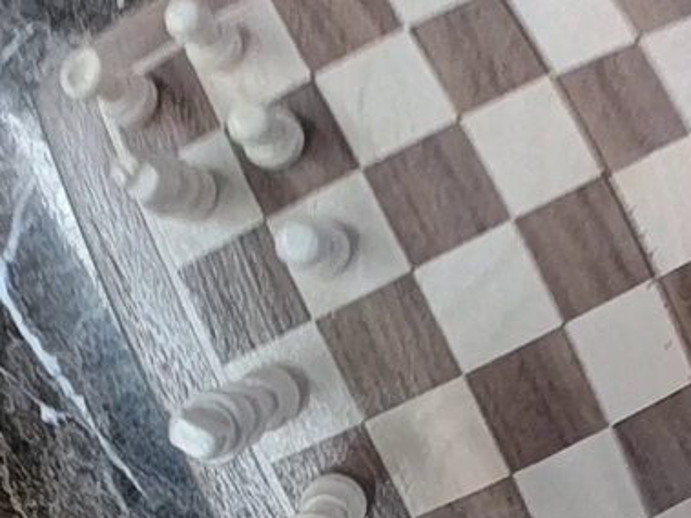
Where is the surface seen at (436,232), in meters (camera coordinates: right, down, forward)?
(0.024, -0.007, 0.164)

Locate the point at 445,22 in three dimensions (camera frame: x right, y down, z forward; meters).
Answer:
(0.028, -0.067, 0.166)

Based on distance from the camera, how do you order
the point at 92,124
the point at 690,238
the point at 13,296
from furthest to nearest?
the point at 13,296
the point at 92,124
the point at 690,238

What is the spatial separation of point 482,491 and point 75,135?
0.533 ft

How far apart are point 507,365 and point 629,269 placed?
0.138 feet

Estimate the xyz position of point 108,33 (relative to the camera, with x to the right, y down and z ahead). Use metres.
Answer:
(-0.076, -0.074, 0.185)

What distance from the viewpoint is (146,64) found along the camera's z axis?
181 mm

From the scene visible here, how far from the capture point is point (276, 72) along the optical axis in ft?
0.570

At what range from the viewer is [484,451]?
0.158 metres

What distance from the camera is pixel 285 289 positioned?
170 mm

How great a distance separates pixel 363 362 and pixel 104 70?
4.09 inches

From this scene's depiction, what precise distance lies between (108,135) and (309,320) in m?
0.086

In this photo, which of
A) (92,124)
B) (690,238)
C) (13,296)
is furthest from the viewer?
(13,296)

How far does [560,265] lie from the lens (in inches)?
6.21

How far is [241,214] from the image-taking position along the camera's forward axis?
6.82 inches

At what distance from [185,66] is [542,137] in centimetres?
10.5

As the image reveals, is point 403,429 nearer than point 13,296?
Yes

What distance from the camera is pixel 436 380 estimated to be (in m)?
0.162

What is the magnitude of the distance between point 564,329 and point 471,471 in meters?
0.046

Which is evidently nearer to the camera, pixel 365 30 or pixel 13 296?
pixel 365 30

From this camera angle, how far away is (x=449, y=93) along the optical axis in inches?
6.49

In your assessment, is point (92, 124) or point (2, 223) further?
point (2, 223)

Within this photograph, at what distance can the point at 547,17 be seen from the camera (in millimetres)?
162
